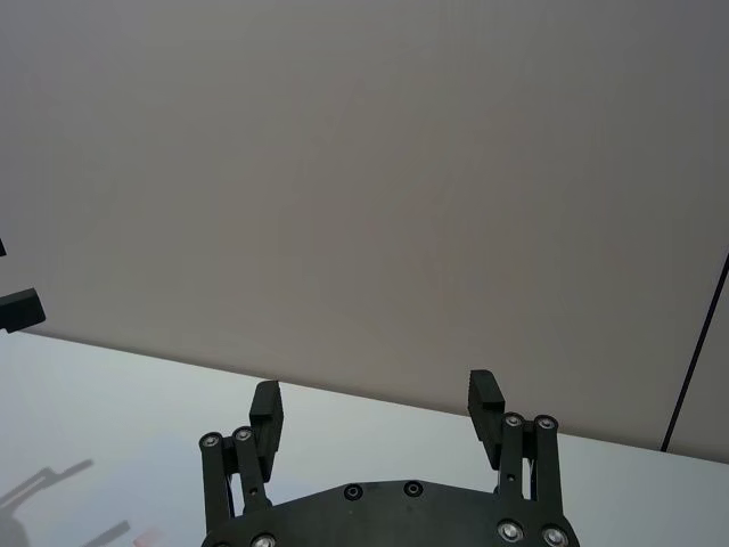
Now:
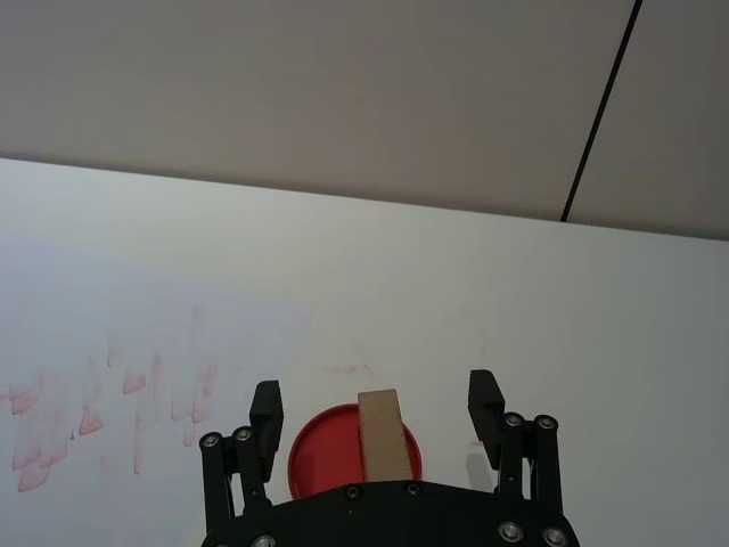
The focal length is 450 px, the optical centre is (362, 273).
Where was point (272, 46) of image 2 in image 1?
[415, 299]
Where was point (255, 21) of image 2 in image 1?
[405, 282]
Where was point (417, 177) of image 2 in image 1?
[527, 404]
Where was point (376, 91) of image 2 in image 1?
[498, 337]
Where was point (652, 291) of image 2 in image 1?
out of view
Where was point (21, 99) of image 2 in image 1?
[190, 315]
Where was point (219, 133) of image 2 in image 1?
[353, 355]
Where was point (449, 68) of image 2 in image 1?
[562, 327]
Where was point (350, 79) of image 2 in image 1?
[477, 327]
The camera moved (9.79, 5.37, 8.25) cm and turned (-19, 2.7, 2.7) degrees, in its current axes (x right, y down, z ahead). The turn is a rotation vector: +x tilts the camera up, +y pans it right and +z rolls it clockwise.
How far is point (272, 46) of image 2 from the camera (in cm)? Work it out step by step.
Same point in image 1: (415, 299)
Lens distortion: small
Without the rotation = (415, 299) rotated by (19, -2.7, -2.7) degrees = (393, 145)
Disparity in x = 393 - 272 = 121 px
Pixels from centre = 393 - 362 = 31 px
Depth = (focal length × move right - pixels from centre × move ahead) / disparity = (450 × 9.79 - 31 × 8.25) / 121 = (4405.5 - 255.75) / 121 = 4149.75 / 121 = 34.3 cm
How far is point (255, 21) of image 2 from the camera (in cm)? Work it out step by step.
Same point in image 1: (405, 282)
Lens distortion: small
Without the rotation = (405, 282) rotated by (19, -2.7, -2.7) degrees = (382, 127)
Disparity in x = 382 - 255 = 127 px
Pixels from centre = 382 - 362 = 20 px
Depth = (focal length × move right - pixels from centre × move ahead) / disparity = (450 × 9.79 - 20 × 8.25) / 127 = (4405.5 - 165) / 127 = 4240.5 / 127 = 33.4 cm
